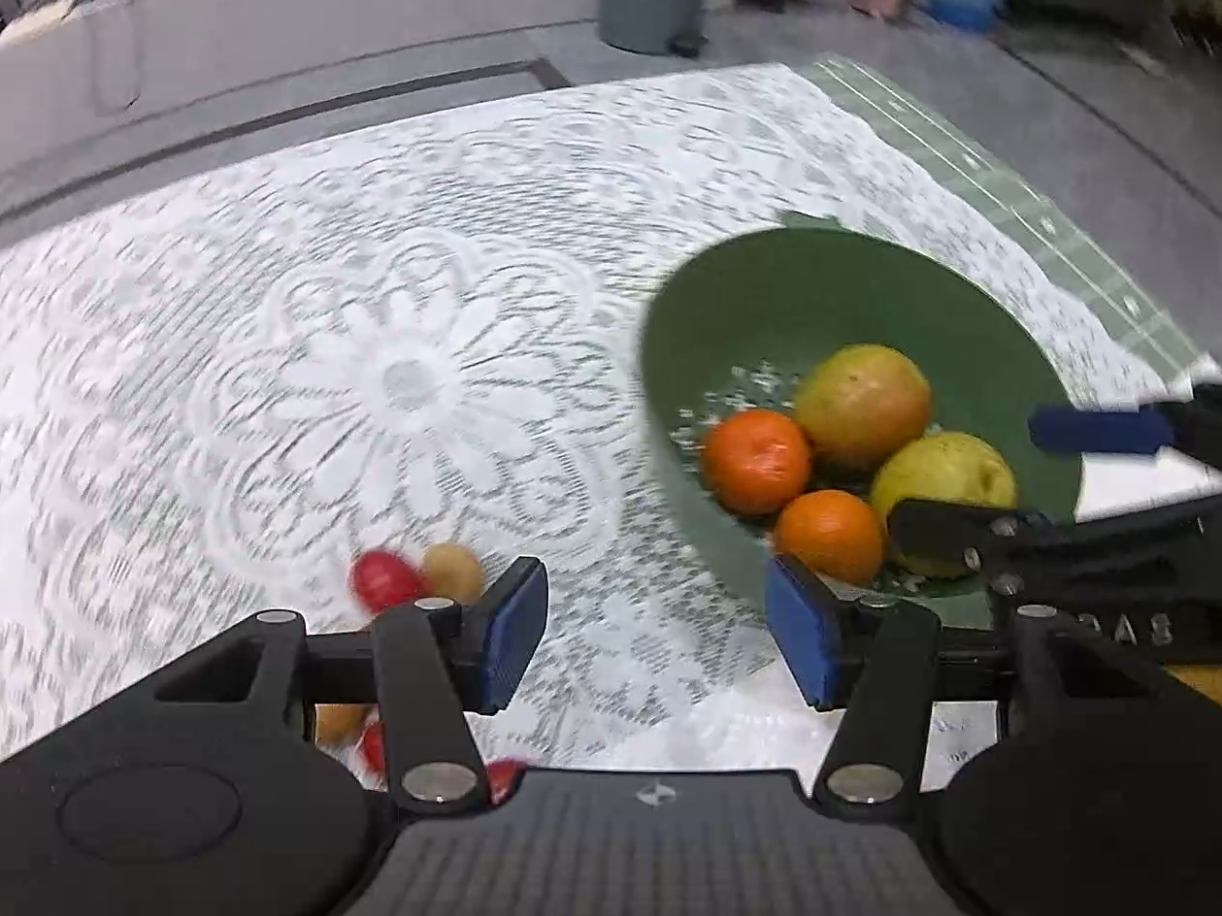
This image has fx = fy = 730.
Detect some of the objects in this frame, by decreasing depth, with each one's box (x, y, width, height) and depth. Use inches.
- green bowl: [640, 222, 441, 405]; 14.2 in
- orange fruit: [795, 344, 138, 130]; 12.3 in
- orange fruit: [702, 409, 109, 108]; 12.0 in
- orange fruit: [773, 490, 112, 96]; 10.9 in
- brown round fruit: [420, 543, 65, 62]; 10.8 in
- red fruit: [349, 550, 79, 64]; 10.4 in
- brown round fruit: [314, 703, 59, 44]; 9.1 in
- red fruit: [357, 722, 28, 56]; 8.9 in

